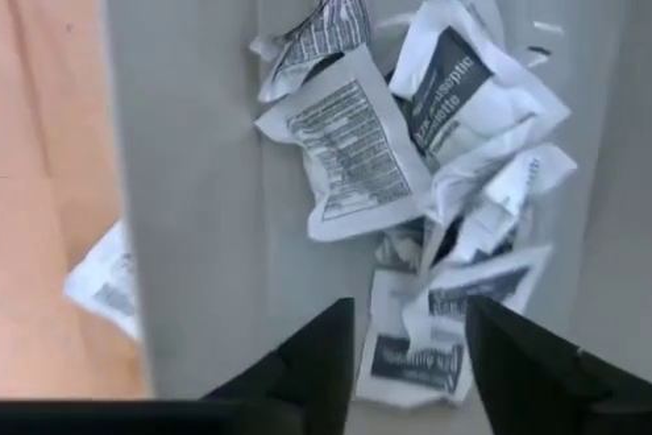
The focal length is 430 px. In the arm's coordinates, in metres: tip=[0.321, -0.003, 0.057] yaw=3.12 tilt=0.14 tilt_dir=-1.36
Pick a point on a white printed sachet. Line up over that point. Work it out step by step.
White printed sachet: at (341, 119)
Spot straight below the gripper: (400, 257)
Error right in the image ≈ -0.021 m
Error up in the image ≈ 0.050 m
Image right, in the arm's axes = (cos(yaw), sin(yaw)) = (cos(3.12), sin(3.12)) = (-1.000, 0.022)
Image up, in the arm's axes = (-sin(yaw), cos(yaw)) = (-0.022, -1.000)
Move = error right · image right + error up · image up = -0.021 · (-1.000, 0.022) + 0.050 · (-0.022, -1.000) = (0.020, -0.050) m
Goal = tip + move = (0.321, -0.003) + (0.020, -0.050) = (0.341, -0.053) m
Length of the move = √(0.020² + (-0.050)²) = 0.054 m
Lined up before moving (within 0.02 m)? 0.054 ≥ 0.02, so no
